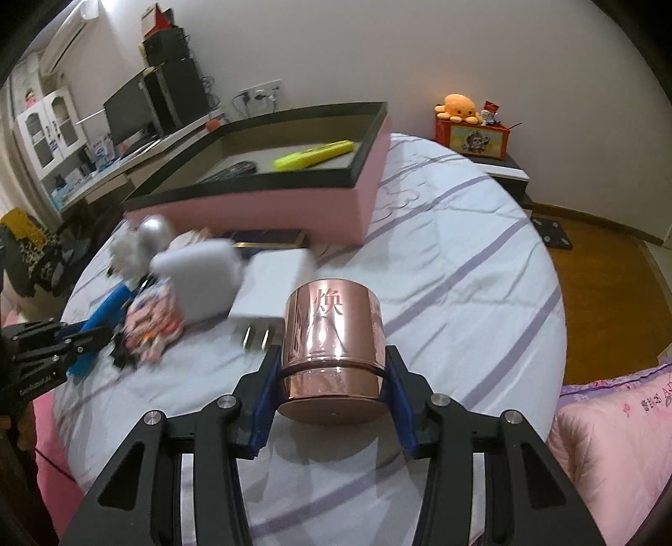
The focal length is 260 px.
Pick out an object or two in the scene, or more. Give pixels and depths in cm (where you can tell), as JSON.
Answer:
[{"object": "copper canister", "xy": [332, 340], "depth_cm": 8.7}, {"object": "pink box", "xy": [366, 185]}]

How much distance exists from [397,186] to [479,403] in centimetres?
19.6

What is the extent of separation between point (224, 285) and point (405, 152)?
0.257 meters

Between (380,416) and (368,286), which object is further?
(368,286)

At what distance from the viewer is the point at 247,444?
0.060m

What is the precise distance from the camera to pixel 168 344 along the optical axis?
14.8 centimetres

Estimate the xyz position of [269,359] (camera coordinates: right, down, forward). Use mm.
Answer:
(-24, 28, 97)

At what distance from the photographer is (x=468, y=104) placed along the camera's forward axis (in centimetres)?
74.9

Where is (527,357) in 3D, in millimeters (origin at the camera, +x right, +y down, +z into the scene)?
(103, 37, 104)

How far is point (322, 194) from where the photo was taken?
0.155 metres

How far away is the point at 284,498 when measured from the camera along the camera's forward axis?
8.2 cm

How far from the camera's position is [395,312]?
138mm

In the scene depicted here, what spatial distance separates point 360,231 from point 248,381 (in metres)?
0.122

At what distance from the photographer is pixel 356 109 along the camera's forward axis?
0.945 feet

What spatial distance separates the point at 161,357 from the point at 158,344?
11 millimetres

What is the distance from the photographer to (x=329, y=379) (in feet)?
0.257

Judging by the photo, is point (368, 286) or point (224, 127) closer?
point (368, 286)

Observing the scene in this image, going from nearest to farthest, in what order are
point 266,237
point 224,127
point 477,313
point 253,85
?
point 477,313 → point 266,237 → point 224,127 → point 253,85
